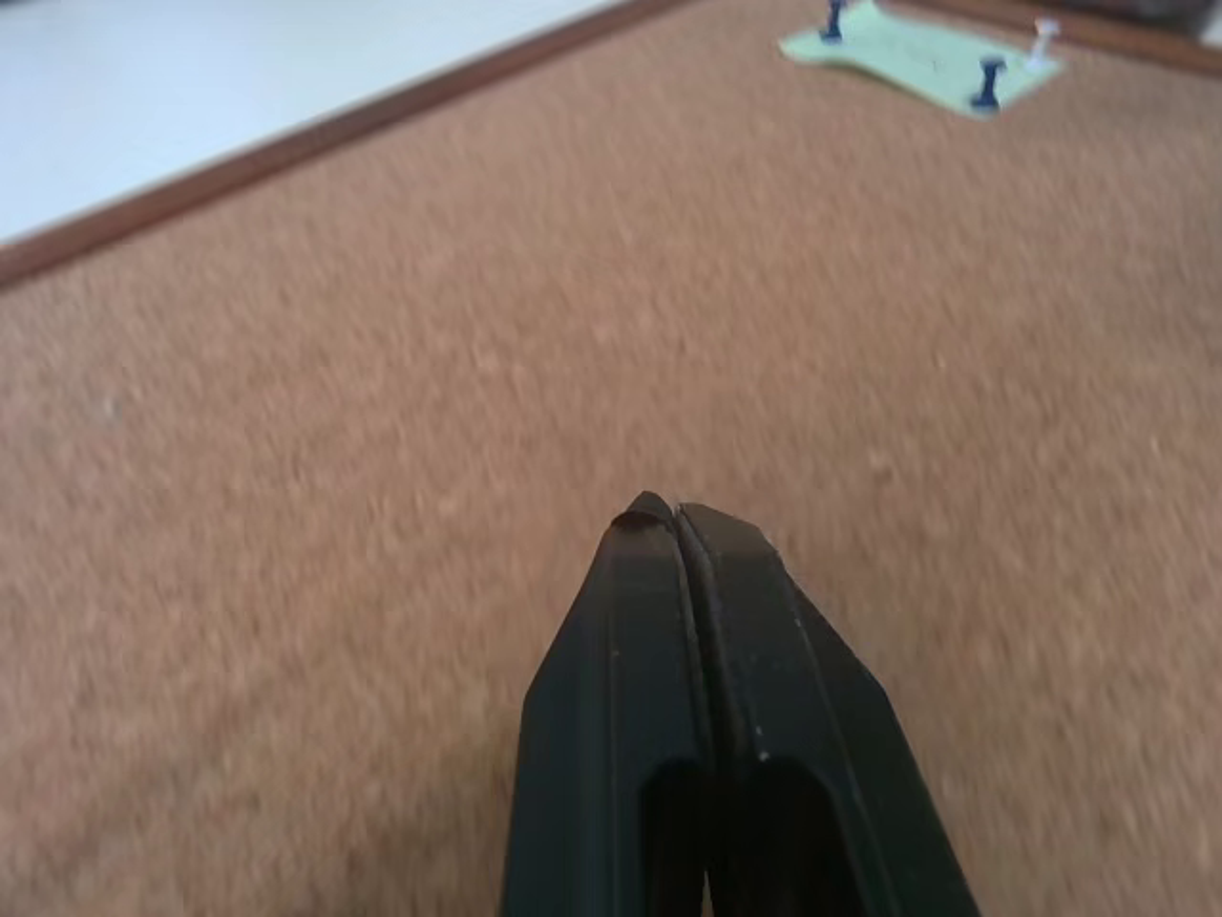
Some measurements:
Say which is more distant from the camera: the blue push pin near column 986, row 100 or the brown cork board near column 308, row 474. blue push pin
